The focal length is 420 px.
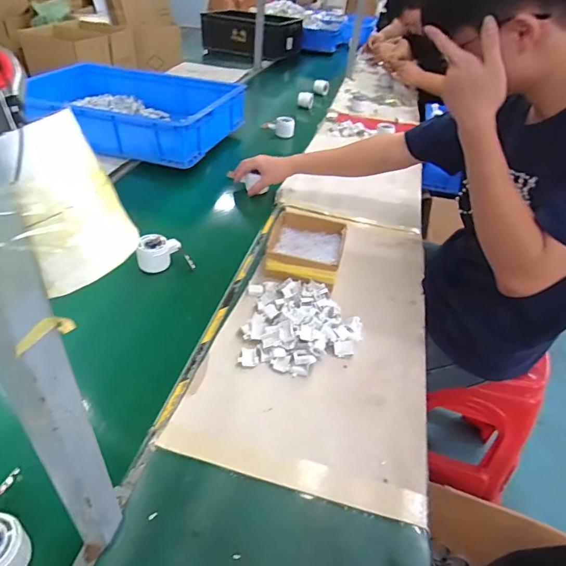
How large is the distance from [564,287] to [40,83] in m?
1.66

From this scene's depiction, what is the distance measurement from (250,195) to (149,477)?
29.84 inches

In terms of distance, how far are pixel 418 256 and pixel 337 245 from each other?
19.1 cm

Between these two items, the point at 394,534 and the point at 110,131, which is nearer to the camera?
the point at 394,534

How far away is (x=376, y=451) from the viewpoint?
0.54m

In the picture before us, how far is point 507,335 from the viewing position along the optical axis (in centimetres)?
76.0

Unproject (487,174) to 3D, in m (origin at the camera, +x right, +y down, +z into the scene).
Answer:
(0.318, -0.169, 0.648)

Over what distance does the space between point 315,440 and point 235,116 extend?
1117 millimetres

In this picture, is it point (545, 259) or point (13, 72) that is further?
point (545, 259)

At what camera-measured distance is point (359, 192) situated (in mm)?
1176

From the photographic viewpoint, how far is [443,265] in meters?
0.89

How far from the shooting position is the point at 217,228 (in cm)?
107.7

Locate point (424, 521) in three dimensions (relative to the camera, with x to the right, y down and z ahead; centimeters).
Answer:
(15.9, 26.8, 46.9)

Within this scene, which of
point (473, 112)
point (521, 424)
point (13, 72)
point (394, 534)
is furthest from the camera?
point (521, 424)

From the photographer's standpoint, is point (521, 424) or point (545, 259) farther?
point (521, 424)

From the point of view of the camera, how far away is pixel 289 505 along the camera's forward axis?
1.547 ft

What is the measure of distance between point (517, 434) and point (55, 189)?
111.3 centimetres

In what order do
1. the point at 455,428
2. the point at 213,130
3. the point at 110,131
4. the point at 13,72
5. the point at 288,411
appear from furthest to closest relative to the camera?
1. the point at 455,428
2. the point at 213,130
3. the point at 110,131
4. the point at 288,411
5. the point at 13,72

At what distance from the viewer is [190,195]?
1.11 meters

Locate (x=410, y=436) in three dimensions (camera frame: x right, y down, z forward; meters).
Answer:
(0.168, 0.203, 0.552)

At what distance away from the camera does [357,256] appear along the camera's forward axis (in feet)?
2.92

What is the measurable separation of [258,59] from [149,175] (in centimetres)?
132.0

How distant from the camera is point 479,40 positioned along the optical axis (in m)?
0.60
